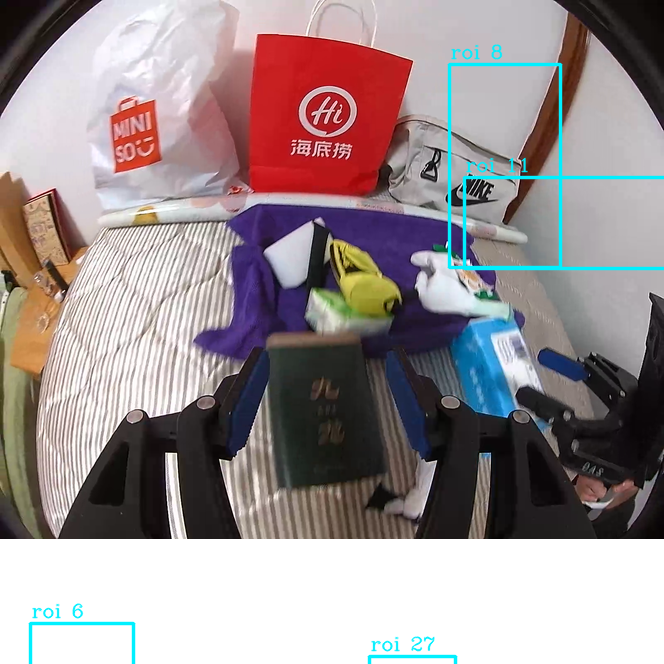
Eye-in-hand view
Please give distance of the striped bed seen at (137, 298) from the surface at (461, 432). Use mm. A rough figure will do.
Roughly 336 mm
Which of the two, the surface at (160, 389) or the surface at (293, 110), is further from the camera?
The surface at (293, 110)
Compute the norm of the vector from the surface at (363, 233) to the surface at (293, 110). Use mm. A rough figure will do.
Roughly 216 mm
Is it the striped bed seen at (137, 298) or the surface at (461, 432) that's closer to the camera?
The surface at (461, 432)
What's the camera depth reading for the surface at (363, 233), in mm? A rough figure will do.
Roughly 374 mm
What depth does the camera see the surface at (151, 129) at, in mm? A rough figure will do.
Roughly 217 mm
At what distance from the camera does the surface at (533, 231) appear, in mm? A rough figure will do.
Roughly 560 mm
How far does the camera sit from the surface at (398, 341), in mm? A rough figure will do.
Roughly 245 mm
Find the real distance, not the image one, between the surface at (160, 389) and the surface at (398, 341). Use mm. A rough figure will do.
Roughly 246 mm
